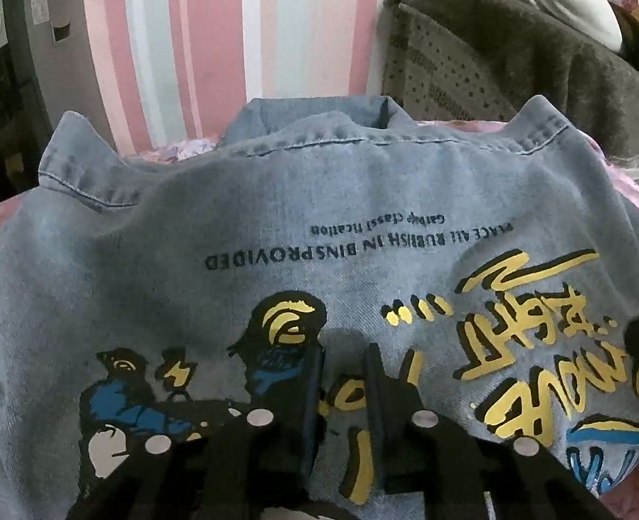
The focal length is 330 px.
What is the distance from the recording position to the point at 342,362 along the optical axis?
0.12 metres

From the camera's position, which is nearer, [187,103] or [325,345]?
[325,345]

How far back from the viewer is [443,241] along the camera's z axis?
5.93 inches

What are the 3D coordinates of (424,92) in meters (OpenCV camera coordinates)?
(0.209, -0.343, 0.593)

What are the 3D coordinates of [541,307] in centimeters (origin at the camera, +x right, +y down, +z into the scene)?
(10.0, 2.0, 12.5)

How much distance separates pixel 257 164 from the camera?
0.16m

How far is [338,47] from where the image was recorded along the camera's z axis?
0.64 m

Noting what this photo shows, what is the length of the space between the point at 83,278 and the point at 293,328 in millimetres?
102

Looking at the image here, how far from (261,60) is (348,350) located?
0.70 metres

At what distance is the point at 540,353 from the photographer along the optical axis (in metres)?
0.11

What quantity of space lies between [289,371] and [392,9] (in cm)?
77.8

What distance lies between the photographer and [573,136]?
0.588ft

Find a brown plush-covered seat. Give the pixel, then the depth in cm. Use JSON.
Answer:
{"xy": [519, 65], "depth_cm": 33.0}

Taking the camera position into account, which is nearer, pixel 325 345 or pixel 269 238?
pixel 325 345

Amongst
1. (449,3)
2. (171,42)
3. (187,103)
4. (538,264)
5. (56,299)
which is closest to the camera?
(56,299)

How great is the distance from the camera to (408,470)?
0.213 ft

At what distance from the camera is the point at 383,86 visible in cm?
73.3

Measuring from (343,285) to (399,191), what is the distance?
0.199ft
